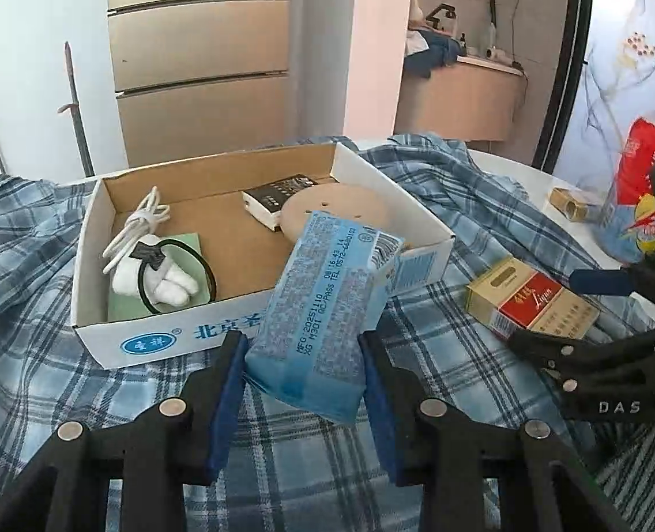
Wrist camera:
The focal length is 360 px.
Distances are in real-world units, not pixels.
As the crow flies, the spot at (75, 319) to the spot at (44, 92) is 151cm.
The spot at (308, 241) lies at a distance from the spot at (82, 70) of about 152cm.
In camera coordinates, the spot at (44, 92) has a depth of 98cm.
The distance between the camera and the spot at (7, 324) comes out to 17cm.
